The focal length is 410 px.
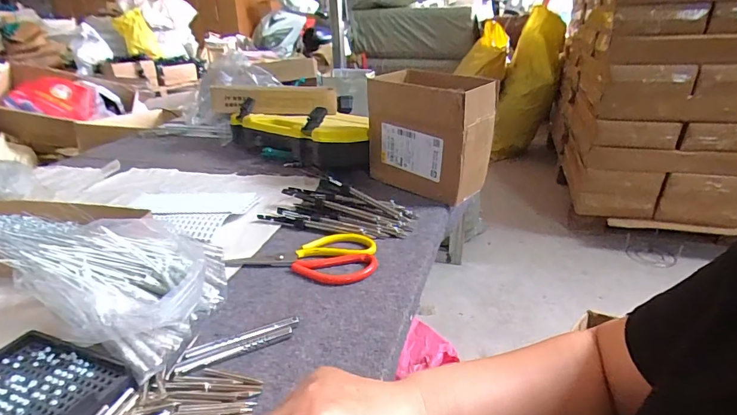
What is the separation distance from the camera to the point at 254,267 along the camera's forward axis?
0.531 meters

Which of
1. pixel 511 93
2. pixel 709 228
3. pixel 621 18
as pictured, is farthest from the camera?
pixel 511 93

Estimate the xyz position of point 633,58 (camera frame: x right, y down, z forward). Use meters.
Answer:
(0.906, -0.509, 1.400)

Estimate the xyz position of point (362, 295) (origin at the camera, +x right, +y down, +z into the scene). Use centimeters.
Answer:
(-0.7, 10.2, 47.4)

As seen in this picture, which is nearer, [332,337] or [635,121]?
[332,337]

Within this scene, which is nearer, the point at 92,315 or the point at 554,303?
the point at 92,315

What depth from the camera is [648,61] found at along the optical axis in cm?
138.0

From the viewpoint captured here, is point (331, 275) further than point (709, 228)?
No

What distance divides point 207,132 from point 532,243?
4.353ft

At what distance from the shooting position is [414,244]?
1.887 feet

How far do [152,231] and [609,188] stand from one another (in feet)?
5.459

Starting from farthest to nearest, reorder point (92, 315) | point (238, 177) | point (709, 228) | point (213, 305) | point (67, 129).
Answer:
point (67, 129) > point (709, 228) > point (238, 177) > point (213, 305) > point (92, 315)

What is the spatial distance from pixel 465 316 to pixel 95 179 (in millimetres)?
1092

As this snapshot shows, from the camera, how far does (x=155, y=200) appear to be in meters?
0.760

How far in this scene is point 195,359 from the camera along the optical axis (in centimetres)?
38.5

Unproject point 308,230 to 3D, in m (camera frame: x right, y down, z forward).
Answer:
(-0.090, 0.035, 0.612)

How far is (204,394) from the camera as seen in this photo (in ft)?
1.147

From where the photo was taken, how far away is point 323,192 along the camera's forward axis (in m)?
0.668

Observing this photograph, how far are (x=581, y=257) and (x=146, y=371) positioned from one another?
1.626m

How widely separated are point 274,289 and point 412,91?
360mm

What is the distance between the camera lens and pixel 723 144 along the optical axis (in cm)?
144.5

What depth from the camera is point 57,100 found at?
1.844 meters

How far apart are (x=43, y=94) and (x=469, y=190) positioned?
2.045 metres
